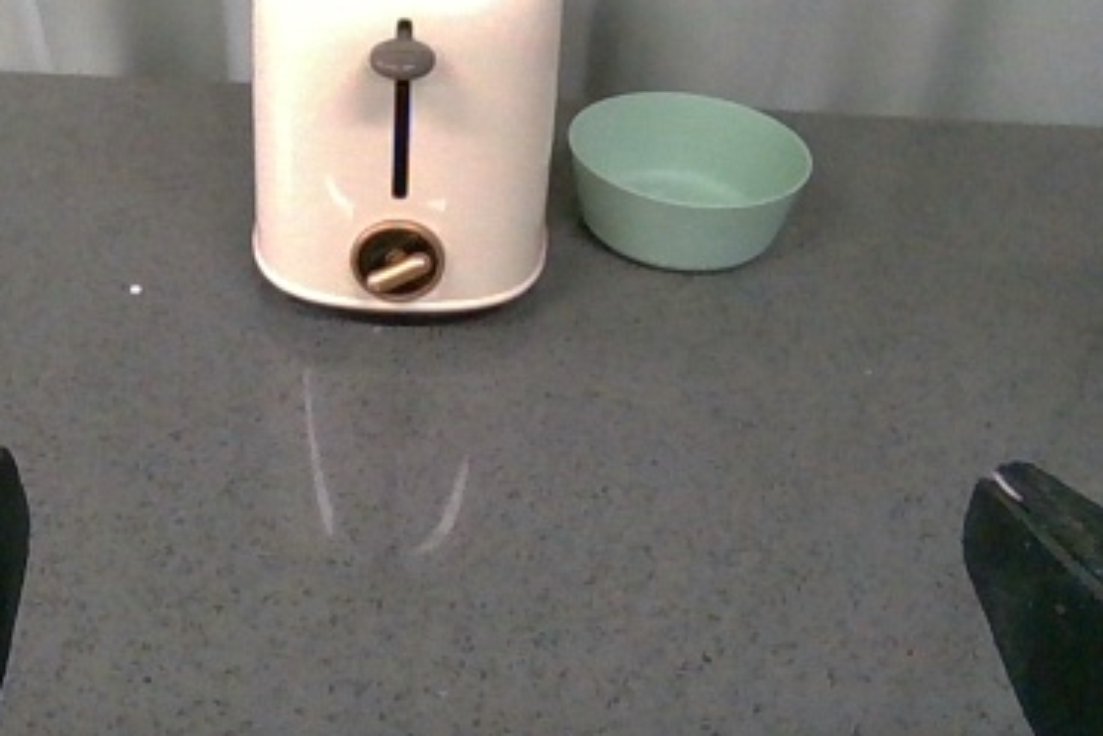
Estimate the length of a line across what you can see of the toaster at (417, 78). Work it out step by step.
Real span ≈ 12.3 cm
Edge pixels: (253, 78), (555, 78)
Span in the image = 555 - 253 = 302 px
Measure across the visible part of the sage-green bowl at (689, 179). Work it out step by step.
Real span ≈ 11.4 cm
Edge pixels: (576, 181), (807, 181)
Span in the image = 807 - 576 = 231 px
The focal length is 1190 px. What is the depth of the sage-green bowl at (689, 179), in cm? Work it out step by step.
Distance from the camera = focal length * real span / span in the image = 1190 * 11.4 / 231 = 58.7 cm
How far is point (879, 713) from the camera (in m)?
0.365
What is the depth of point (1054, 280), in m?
0.581
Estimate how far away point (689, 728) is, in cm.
35.9
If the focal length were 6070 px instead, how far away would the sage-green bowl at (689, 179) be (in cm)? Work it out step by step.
Distance from the camera = focal length * real span / span in the image = 6070 * 11.4 / 231 = 299.6 cm
